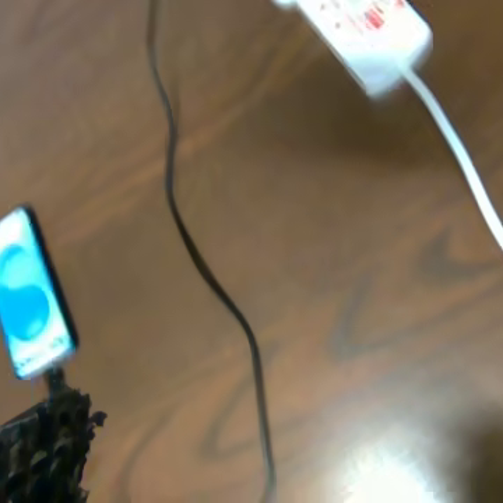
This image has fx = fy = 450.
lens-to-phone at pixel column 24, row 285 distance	0.437 m.
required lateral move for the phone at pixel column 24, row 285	Left.
